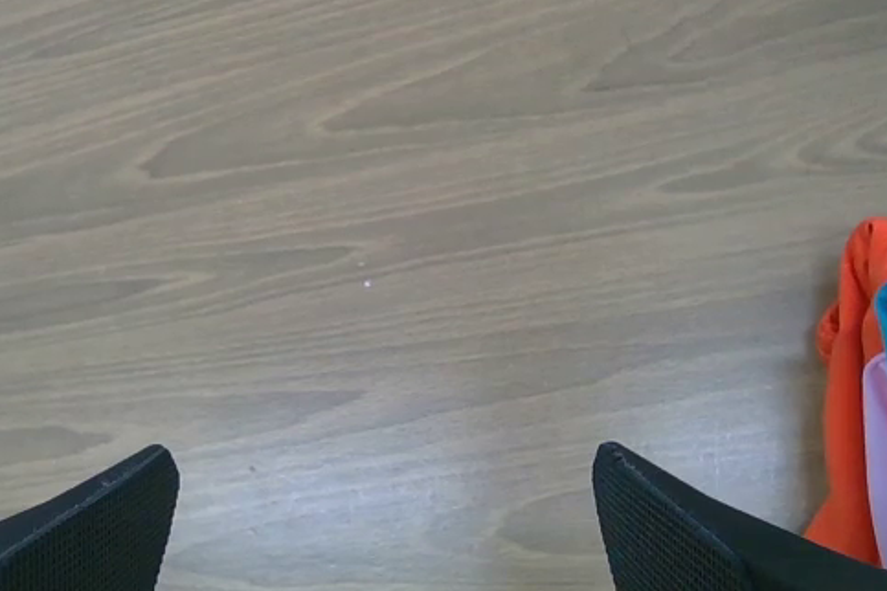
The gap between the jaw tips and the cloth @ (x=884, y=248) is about 21.2 centimetres.
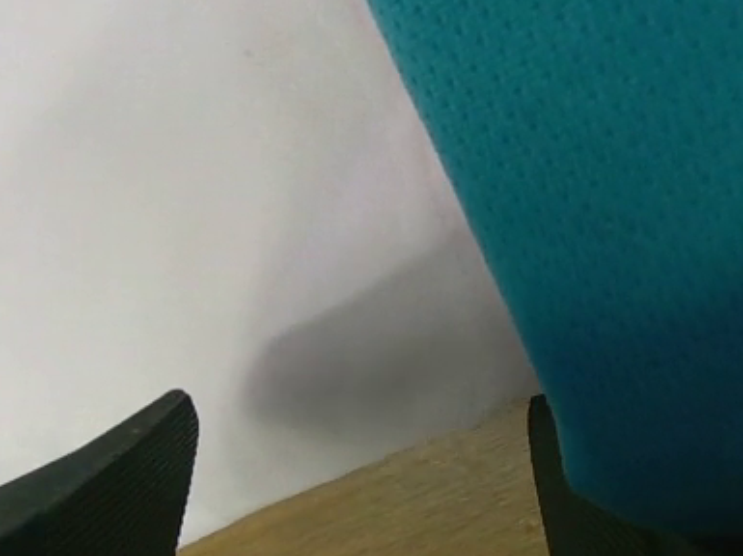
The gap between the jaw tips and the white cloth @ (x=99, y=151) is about 8.3 centimetres.
